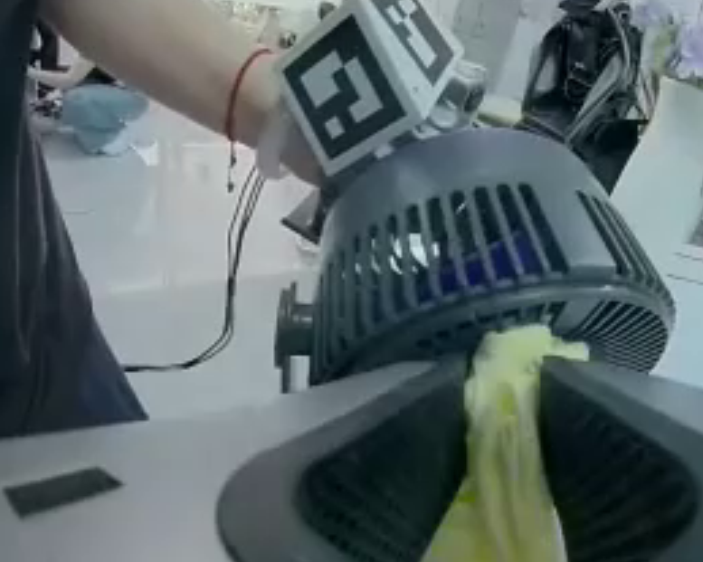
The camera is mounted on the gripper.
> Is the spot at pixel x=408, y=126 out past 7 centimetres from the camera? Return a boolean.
true
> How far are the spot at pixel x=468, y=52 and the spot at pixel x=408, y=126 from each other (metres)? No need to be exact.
4.45
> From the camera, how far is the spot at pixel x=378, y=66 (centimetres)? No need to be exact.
16
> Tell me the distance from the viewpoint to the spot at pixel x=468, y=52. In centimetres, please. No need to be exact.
378
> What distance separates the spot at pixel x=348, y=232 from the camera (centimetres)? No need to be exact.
16
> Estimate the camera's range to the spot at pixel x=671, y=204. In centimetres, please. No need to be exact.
30
